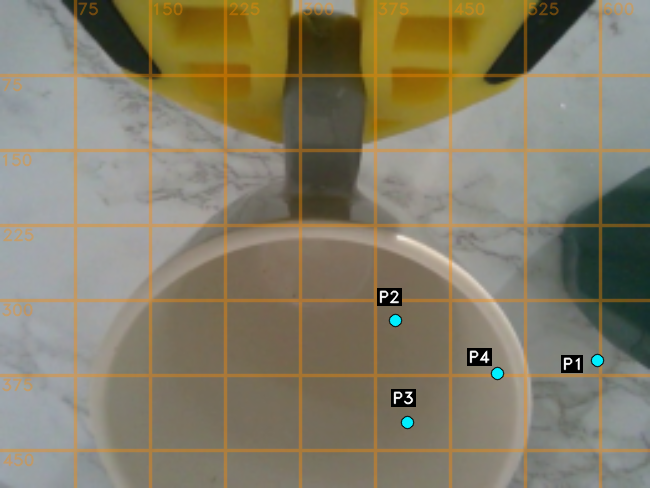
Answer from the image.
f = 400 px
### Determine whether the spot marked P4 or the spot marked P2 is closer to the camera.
spot marked P4

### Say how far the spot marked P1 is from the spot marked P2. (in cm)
12.9

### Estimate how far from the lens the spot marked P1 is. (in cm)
18.7

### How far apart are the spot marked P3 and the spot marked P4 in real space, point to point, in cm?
3.5

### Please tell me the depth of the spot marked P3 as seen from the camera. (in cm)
10.2

